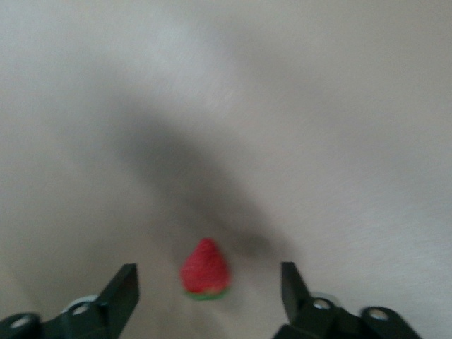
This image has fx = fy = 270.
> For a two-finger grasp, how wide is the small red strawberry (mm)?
The physical width of the small red strawberry comes out to 36 mm.
